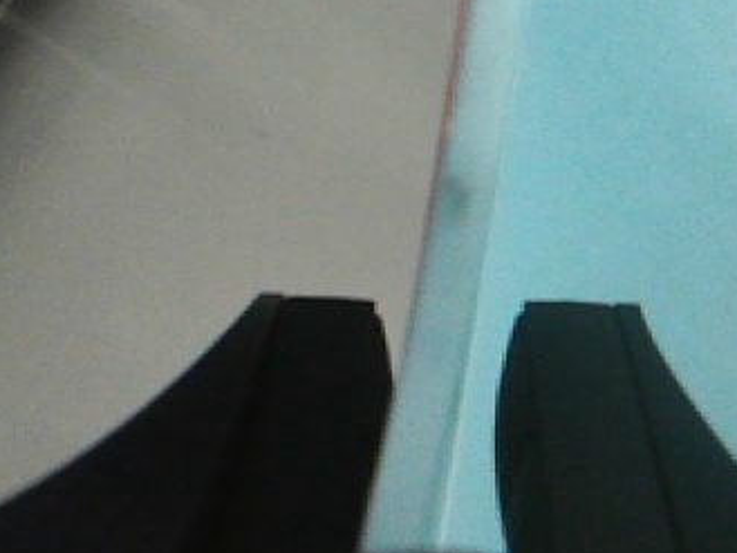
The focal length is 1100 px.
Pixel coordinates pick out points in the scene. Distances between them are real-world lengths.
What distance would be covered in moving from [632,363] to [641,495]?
1.8 centimetres

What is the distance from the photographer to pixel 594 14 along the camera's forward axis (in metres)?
0.192

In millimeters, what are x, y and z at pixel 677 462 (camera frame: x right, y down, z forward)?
(24, 14, 87)

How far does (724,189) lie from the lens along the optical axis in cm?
18.7

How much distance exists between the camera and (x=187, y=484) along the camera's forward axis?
0.080 m

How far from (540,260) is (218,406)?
0.108 meters

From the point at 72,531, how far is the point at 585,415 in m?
0.041

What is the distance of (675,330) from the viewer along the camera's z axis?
0.188 meters

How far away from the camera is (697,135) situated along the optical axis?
18.8 centimetres

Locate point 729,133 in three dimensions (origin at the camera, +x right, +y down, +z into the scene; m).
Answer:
(0.063, -0.025, 0.188)

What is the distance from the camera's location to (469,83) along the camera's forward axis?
0.115 meters

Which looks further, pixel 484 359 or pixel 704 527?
pixel 484 359

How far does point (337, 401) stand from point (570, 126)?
0.109 metres

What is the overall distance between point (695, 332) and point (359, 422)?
109 mm

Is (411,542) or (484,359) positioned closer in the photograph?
(411,542)

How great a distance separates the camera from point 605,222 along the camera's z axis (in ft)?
0.619

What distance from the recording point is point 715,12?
7.42 inches

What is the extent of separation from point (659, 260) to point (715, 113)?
2.8cm

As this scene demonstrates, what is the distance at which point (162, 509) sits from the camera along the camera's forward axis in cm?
7.7

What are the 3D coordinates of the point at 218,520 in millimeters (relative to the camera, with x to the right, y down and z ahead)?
(-10, 17, 81)
